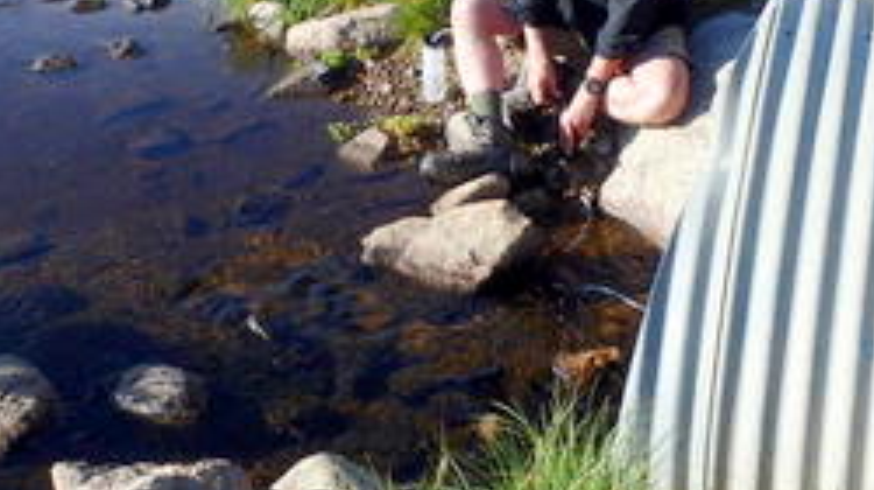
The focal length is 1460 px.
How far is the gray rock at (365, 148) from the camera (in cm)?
709.4
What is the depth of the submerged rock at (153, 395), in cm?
527.3
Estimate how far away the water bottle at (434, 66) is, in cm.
746.5
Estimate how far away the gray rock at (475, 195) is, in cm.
643.4
